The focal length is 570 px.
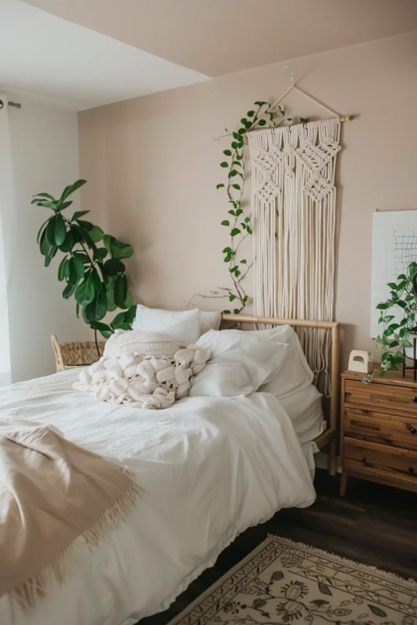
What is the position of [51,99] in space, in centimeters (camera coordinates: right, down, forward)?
(-119, -162, 430)

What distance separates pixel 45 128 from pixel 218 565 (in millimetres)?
3446

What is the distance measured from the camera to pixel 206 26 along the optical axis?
108 inches

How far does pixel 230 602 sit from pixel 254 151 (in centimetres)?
255

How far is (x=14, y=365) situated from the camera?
14.2ft

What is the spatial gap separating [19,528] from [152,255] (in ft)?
9.33

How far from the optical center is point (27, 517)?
5.37 ft

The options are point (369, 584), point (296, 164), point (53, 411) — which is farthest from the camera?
point (296, 164)

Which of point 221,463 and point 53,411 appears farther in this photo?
point 53,411

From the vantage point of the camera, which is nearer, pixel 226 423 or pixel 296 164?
pixel 226 423

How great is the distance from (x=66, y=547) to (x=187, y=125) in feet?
9.98

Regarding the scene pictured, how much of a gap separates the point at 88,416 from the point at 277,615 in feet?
3.88

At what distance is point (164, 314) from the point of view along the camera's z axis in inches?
150

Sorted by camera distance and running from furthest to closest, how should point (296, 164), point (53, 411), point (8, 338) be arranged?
point (8, 338)
point (296, 164)
point (53, 411)

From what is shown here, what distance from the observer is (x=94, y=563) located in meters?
1.71

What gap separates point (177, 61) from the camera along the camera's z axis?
3.26 m

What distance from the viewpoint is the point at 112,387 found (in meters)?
2.88

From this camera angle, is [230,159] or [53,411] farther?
[230,159]

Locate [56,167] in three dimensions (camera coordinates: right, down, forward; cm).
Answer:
(-121, -115, 452)

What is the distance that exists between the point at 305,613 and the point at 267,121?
2.72 meters

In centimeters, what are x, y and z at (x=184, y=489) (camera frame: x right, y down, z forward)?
(-9, 66, 211)

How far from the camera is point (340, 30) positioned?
9.39ft

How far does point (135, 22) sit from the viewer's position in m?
2.67
